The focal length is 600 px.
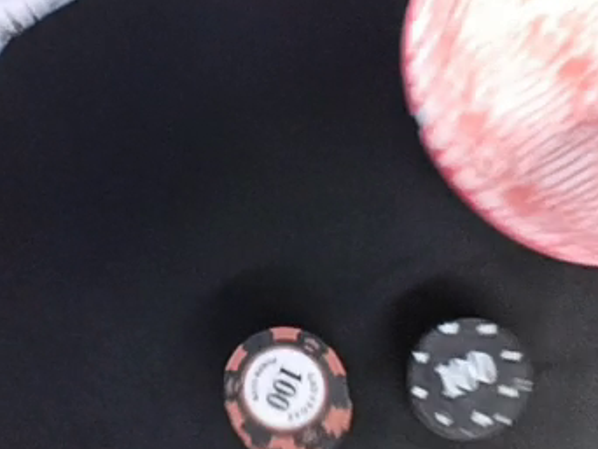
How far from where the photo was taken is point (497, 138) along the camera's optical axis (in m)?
0.196

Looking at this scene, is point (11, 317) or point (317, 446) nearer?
point (317, 446)

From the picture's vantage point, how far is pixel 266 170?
0.219 meters

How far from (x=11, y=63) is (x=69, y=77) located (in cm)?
3.4

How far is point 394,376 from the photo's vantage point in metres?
0.205

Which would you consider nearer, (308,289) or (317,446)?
(317,446)

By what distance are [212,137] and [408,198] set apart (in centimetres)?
7.7

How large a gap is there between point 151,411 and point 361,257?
0.098 meters

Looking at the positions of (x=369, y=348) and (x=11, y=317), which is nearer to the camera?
(x=369, y=348)

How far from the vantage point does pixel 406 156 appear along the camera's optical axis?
0.698 ft

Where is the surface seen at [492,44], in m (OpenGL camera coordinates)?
(0.069, 0.063, -0.197)

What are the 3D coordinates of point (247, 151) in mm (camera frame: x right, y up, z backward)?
(-19, 27, -221)

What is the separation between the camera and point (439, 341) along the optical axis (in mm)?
189

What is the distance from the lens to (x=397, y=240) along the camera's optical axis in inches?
8.27

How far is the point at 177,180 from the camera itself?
8.80 inches

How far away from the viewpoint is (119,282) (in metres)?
0.222

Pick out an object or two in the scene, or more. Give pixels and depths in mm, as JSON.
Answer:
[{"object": "black chip", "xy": [469, 379], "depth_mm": 186}, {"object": "red patterned bowl", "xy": [591, 72], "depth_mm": 196}]
